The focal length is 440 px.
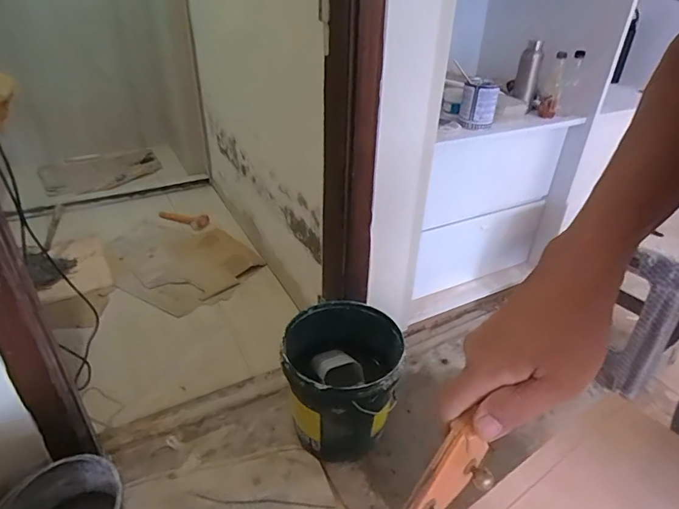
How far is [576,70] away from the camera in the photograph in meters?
1.386

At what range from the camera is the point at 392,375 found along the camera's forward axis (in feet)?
3.318

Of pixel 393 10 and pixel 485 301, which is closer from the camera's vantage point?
pixel 393 10

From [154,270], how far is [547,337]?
182.1cm

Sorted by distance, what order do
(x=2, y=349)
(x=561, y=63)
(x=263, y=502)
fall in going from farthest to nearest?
(x=561, y=63), (x=263, y=502), (x=2, y=349)

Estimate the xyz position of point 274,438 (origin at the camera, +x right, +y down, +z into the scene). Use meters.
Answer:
(-0.181, 0.513, 1.238)

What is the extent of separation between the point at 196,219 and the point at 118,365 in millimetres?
990

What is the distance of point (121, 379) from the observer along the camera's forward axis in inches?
53.53

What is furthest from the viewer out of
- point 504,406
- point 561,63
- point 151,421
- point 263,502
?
point 561,63

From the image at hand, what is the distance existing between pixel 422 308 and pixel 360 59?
89.0cm

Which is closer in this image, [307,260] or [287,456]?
[287,456]

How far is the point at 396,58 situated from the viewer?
95.8 centimetres

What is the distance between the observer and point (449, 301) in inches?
64.38

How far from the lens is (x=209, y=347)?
4.918 ft

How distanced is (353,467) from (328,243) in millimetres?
592

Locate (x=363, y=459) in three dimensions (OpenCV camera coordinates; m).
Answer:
(0.064, 0.544, 1.179)

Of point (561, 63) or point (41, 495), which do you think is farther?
point (561, 63)

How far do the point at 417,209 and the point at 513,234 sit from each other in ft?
2.025

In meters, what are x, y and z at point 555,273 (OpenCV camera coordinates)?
(0.140, 0.012, 0.287)

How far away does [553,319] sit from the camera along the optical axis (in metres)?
0.274

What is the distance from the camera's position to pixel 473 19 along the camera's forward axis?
1649 mm

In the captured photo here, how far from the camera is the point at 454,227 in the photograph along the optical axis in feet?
5.018

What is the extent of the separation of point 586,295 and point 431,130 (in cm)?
94.0
